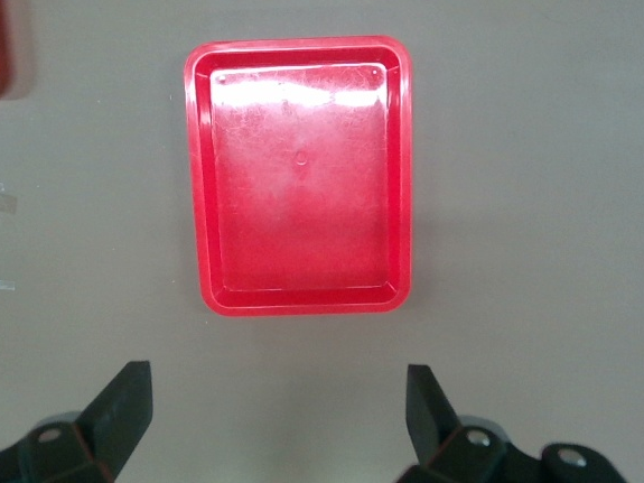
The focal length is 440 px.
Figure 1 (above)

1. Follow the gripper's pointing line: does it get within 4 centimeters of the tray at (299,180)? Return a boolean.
false
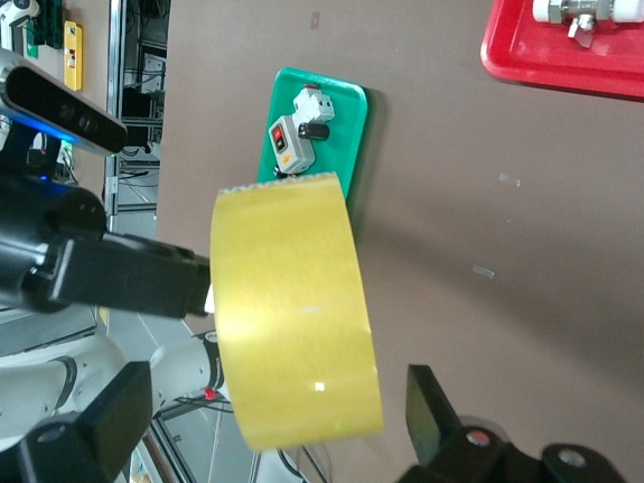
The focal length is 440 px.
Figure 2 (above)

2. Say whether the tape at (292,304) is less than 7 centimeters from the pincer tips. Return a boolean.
true
